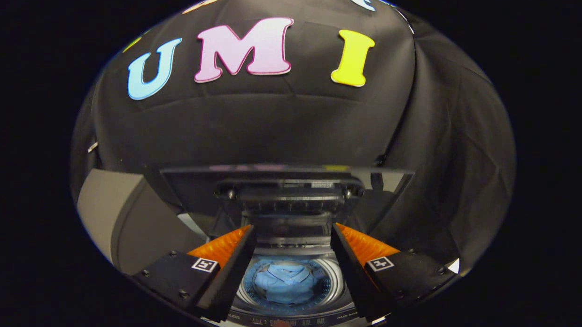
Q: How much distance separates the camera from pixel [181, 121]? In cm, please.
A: 49.7 cm
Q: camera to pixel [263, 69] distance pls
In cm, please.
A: 43.4 cm
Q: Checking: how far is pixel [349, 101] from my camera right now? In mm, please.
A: 534 mm
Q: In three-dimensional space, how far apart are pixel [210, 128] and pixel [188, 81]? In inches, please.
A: 10.0 in
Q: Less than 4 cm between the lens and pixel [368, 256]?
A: no
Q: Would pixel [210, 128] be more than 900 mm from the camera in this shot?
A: no
